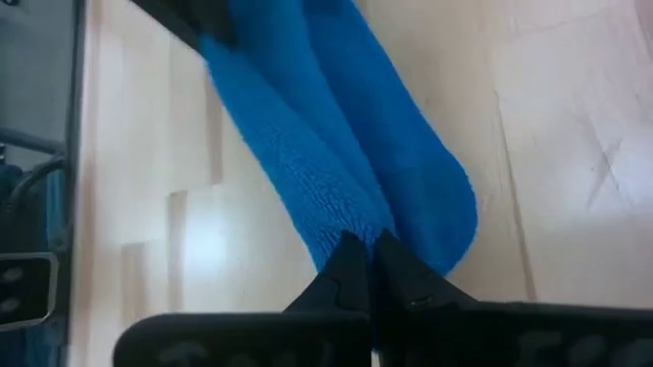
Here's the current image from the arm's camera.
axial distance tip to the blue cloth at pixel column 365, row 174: 1.7 cm
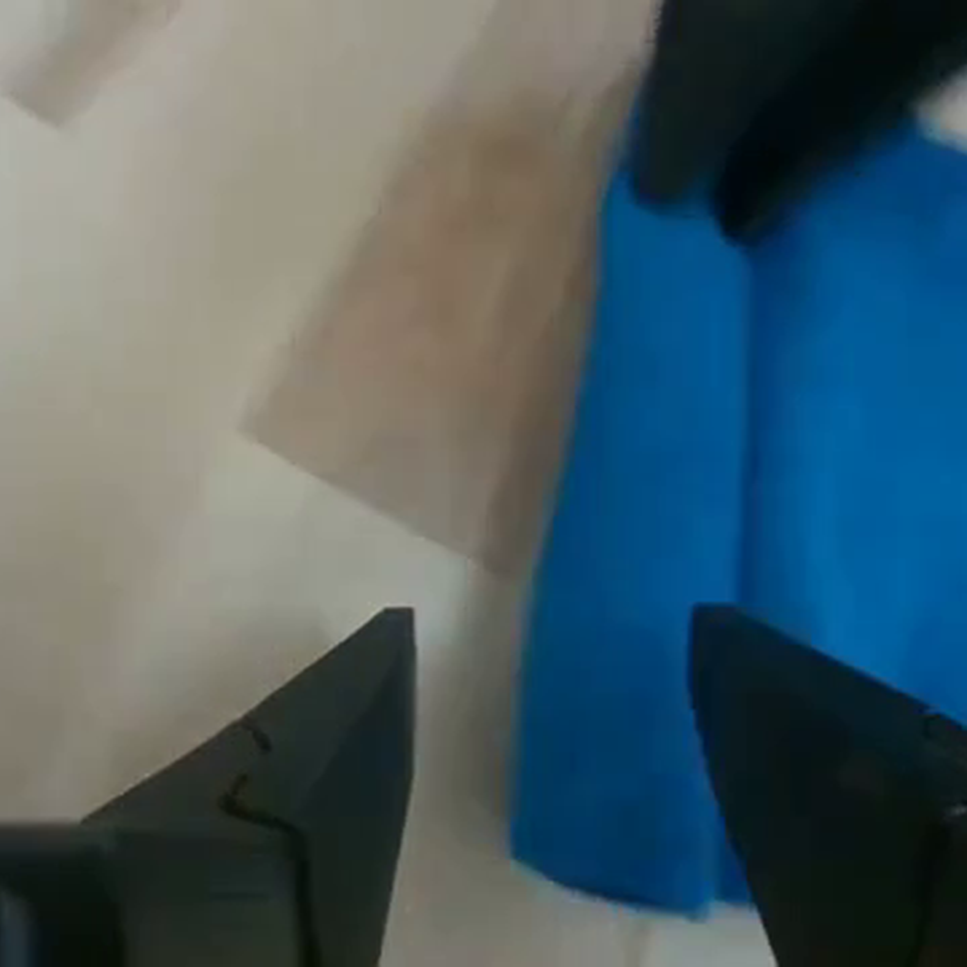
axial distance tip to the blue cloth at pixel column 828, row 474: 5.5 cm
